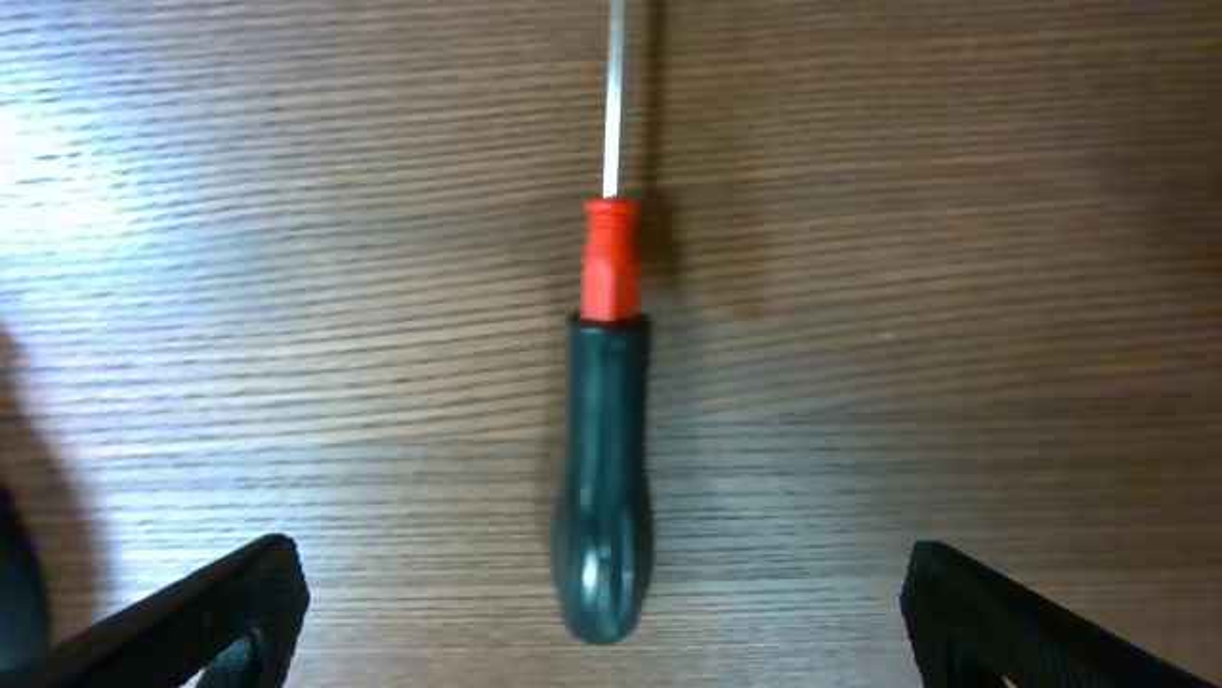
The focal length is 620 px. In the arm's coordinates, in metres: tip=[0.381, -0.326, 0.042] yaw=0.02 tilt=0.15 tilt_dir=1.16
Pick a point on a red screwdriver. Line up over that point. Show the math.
Red screwdriver: at (604, 516)
Where the gripper would land: (594, 462)
Offset right in the picture ≈ 0.002 m
Offset up in the picture ≈ -0.012 m
Picture right, in the arm's axes = (cos(yaw), sin(yaw)) = (cos(0.02), sin(0.02)) = (1.000, 0.020)
Picture up, in the arm's axes = (-sin(yaw), cos(yaw)) = (-0.020, 1.000)
Move = offset right × picture right + offset up × picture up = 0.002 × (1.000, 0.020) + (-0.012) × (-0.020, 1.000) = (0.002, -0.012) m
Goal = tip + move = (0.381, -0.326) + (0.002, -0.012) = (0.383, -0.338) m
Length of the move = √(0.002² + (-0.012)²) = 0.012 m
Lined up before the move (within 0.02 m)? 0.012 < 0.02, so yes
